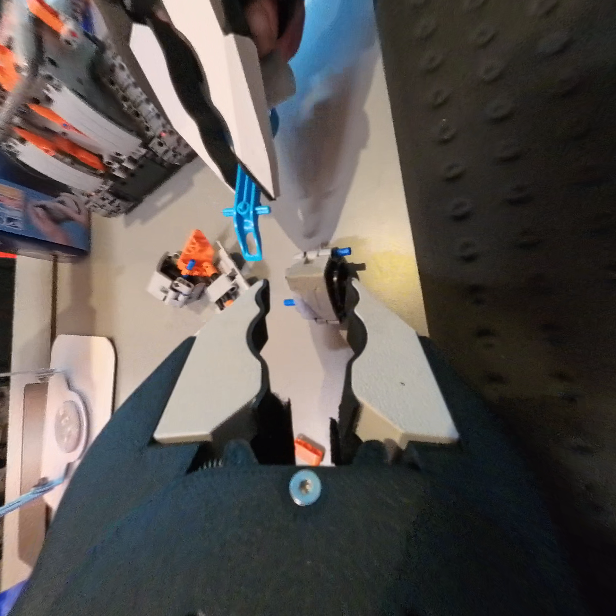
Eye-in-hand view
The distance of the tracked model near (73, 116) from the box near (40, 220) is about 19 cm.
The box near (40, 220) sits deeper in the scene than the tracked model near (73, 116), by 11 cm.
A straight line from the spot at pixel (33, 545) to the spot at pixel (14, 479) would be 11 cm long.
The scene depth at the spot at pixel (33, 545) is 37 cm.
The spot at pixel (45, 228) and the spot at pixel (572, 387) are 49 cm apart.
Of the spot at pixel (385, 483) and the spot at pixel (103, 363), the one in front from the camera's view is the spot at pixel (385, 483).
From the lens, the spot at pixel (330, 285) is about 15 cm away.
Between the spot at pixel (14, 479) and the spot at pixel (572, 387), the lens is nearest to the spot at pixel (572, 387).
